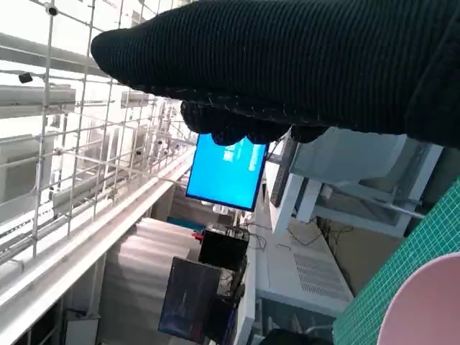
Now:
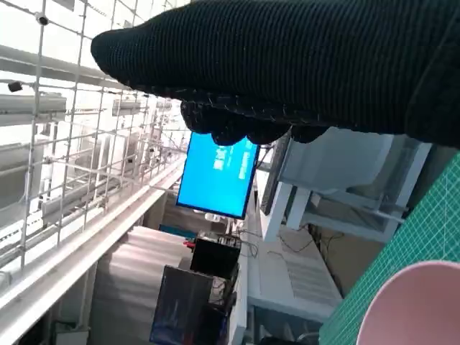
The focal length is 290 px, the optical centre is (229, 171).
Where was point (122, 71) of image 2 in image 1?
on the gripper
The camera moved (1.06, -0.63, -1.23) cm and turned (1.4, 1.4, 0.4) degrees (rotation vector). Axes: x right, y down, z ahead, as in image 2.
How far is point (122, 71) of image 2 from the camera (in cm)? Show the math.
Same point in image 1: it moves with the camera, so can't triangulate
Depth by eye ≈ 8.1 cm
